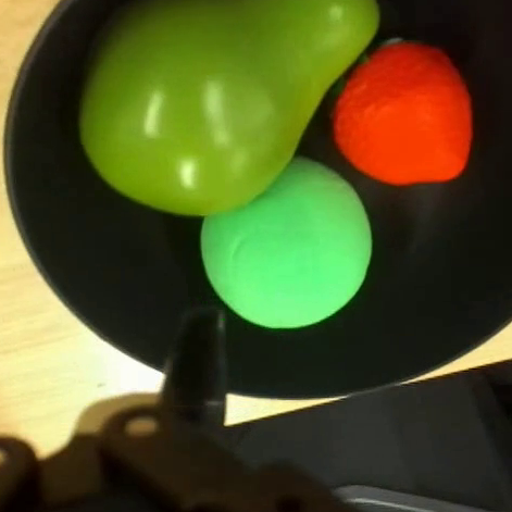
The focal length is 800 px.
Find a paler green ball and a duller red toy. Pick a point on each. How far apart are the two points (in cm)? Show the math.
Paler green ball: pixel (287, 250), depth ≈ 25.6 cm
Duller red toy: pixel (404, 121), depth ≈ 24.4 cm
Gap in the image plane ≈ 5.3 cm
Depth gap = 25.6 - 24.4 = 1.2 cm
Straight-line distance = √(gap in the image plane² + depth gap²) = √(5.3² + 1.2²) = 5.4 cm
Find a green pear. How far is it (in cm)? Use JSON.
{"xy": [198, 92], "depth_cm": 21.4}
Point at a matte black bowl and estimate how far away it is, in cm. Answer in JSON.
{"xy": [503, 257], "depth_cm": 28.1}
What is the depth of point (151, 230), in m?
0.29
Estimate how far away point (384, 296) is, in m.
0.31
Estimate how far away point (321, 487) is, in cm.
9.2
